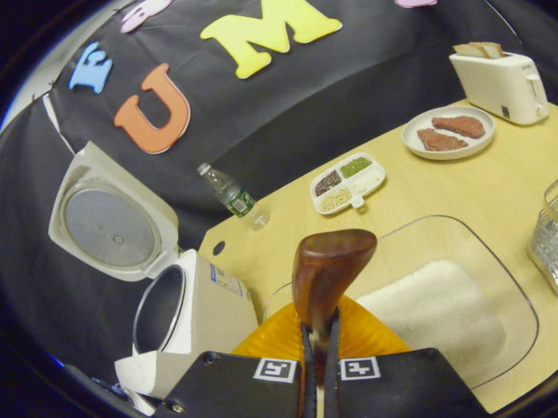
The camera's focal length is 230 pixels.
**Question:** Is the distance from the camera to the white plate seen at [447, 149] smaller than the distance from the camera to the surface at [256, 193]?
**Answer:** Yes.

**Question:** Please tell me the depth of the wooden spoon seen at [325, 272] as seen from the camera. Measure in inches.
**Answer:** 3.2 in.

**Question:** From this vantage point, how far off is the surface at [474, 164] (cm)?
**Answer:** 25.7 cm.

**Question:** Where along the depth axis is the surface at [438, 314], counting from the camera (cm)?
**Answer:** 16.3 cm.

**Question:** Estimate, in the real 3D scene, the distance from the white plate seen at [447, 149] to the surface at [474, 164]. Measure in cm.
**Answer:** 6.4 cm.

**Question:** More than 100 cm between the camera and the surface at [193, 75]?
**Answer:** No.

